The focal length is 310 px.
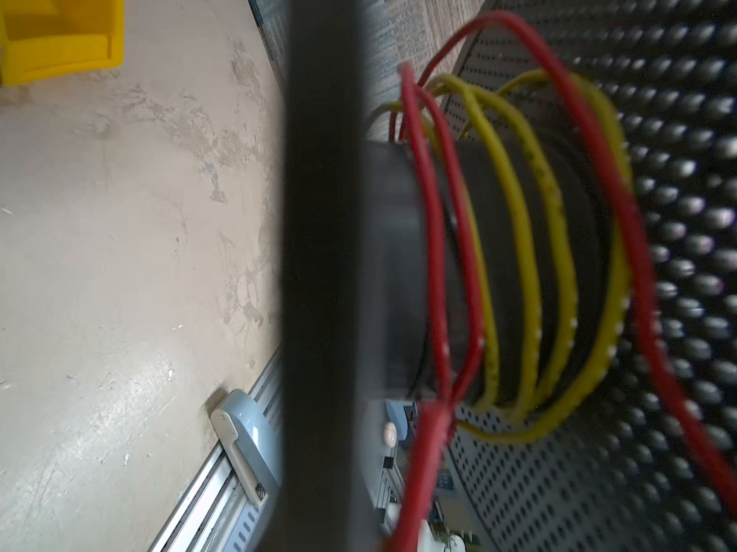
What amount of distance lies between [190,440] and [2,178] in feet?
0.982

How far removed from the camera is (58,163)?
0.818 feet

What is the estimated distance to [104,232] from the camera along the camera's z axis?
0.921 feet

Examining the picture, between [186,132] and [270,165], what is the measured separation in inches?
7.24

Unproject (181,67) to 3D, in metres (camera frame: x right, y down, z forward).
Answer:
(-0.265, -0.277, 0.399)

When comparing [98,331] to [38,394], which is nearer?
[38,394]

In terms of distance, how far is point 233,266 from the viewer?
44.1 centimetres

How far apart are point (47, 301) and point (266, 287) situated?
0.958 ft

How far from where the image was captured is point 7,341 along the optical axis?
0.206 m

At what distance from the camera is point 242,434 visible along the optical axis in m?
0.368

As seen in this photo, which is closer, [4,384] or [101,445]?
[4,384]

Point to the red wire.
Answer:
(434, 248)

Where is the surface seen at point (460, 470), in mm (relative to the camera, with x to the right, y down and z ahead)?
(22, 45, 81)

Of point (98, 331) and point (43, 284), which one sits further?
point (98, 331)

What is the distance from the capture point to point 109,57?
0.274 meters

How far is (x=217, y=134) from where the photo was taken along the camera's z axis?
44.7cm

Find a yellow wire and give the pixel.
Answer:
(524,248)

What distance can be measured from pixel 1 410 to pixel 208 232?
26.2 cm

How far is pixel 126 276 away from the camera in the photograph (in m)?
0.296
